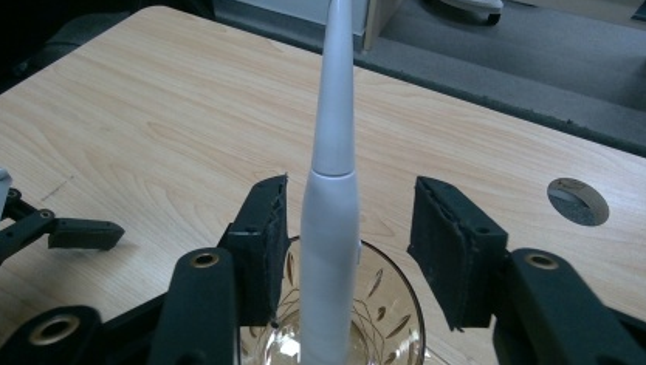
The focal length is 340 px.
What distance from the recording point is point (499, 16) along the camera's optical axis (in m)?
1.550

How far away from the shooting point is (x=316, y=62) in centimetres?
39.0

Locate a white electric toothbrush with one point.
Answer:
(330, 220)

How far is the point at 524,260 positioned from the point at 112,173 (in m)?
0.315

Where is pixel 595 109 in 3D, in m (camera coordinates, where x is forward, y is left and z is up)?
(1.254, -1.021, 0.276)

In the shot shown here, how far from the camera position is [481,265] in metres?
0.070

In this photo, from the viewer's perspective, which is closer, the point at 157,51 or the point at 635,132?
the point at 157,51

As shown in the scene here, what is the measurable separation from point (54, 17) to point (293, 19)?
87.4cm

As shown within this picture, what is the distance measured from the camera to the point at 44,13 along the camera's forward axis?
3.829ft

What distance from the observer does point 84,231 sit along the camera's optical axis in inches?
8.89

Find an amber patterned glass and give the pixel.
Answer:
(381, 303)

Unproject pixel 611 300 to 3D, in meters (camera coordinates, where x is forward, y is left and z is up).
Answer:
(0.242, -0.207, -0.085)

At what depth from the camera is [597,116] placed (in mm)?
1229

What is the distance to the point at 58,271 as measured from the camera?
23.9cm

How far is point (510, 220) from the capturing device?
27.8 cm

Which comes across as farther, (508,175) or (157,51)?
(157,51)

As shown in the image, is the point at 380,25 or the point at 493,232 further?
the point at 380,25

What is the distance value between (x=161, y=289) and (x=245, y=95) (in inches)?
8.17

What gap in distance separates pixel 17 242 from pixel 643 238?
445 millimetres
